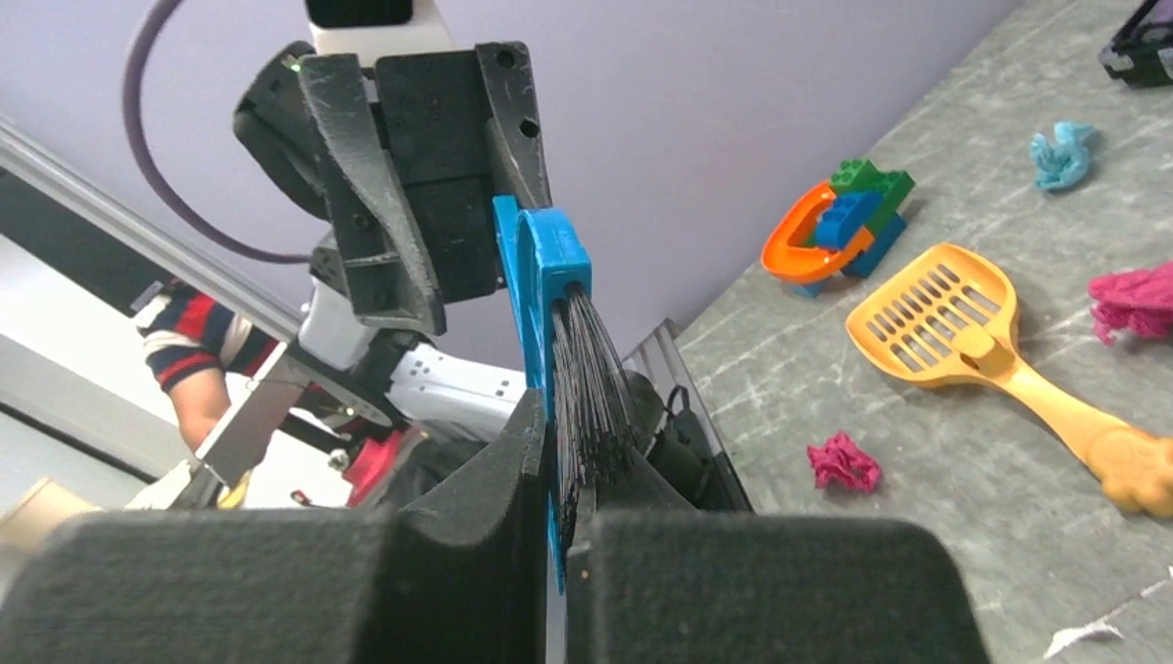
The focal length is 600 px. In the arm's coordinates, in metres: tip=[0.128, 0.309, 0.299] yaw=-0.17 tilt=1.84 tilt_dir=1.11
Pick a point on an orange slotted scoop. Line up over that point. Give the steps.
Orange slotted scoop: at (934, 324)
Going straight down, the gripper lands: below the picture
Offset right in the picture ≈ 0.092 m
Offset up in the picture ≈ 0.284 m
Picture right, in the arm's axes = (cos(yaw), sin(yaw)) = (cos(-0.17), sin(-0.17)) = (0.986, -0.169)
Picture up, in the arm's axes = (-sin(yaw), cos(yaw)) = (0.169, 0.986)
Move = offset right * picture right + offset up * picture up = 0.092 * (0.986, -0.169) + 0.284 * (0.169, 0.986) = (0.139, 0.264) m
Goal = tip + move = (0.128, 0.309) + (0.139, 0.264) = (0.267, 0.573) m
Distance to move = sqrt(0.139^2 + 0.264^2) = 0.298 m
Lined up before moving (within 0.02 m)? 0.298 >= 0.02, so no
